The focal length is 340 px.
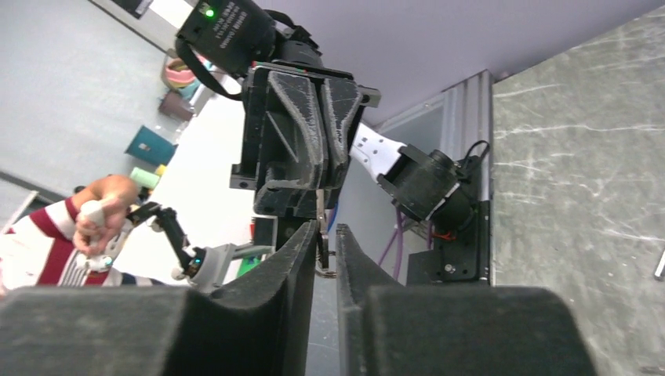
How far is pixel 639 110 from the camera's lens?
39.6 centimetres

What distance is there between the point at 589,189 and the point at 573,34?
28.7 cm

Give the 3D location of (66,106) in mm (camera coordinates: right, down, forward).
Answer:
(-1777, -520, 2195)

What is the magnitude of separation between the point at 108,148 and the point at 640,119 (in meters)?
2.73

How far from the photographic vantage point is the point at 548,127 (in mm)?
473

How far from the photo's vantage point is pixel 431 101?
2.278 feet

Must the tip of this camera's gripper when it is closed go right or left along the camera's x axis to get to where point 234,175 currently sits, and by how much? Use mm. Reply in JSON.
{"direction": "left", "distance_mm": 67}

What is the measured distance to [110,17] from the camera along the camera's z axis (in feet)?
8.07

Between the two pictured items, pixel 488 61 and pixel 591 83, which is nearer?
pixel 591 83

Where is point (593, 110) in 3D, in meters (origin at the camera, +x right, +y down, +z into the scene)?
(0.331, -0.100, 0.438)

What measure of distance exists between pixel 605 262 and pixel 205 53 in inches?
16.59

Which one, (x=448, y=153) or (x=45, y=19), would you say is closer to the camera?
(x=448, y=153)

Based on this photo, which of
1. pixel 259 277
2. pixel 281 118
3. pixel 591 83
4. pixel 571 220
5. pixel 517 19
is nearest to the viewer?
pixel 259 277

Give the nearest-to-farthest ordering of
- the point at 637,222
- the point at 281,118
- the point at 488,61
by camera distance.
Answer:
the point at 281,118
the point at 637,222
the point at 488,61

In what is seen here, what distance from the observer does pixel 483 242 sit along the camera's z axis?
453mm

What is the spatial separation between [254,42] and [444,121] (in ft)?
1.54

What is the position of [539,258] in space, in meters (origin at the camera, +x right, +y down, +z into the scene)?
(0.235, 0.085, 0.395)

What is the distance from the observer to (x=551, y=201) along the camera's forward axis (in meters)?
0.42

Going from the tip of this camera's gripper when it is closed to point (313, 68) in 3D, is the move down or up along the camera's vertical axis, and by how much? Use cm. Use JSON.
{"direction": "up", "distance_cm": 8.8}

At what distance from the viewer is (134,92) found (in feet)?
8.15

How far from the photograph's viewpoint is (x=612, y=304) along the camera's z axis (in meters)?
0.33

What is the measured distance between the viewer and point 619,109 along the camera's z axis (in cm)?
41.3

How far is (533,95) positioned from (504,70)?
11.8 cm

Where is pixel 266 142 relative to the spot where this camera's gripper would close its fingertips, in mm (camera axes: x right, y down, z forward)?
(-38, -45, 57)

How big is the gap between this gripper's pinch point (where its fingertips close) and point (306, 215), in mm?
99

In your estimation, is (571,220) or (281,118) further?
(571,220)

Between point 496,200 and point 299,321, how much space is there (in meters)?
0.46
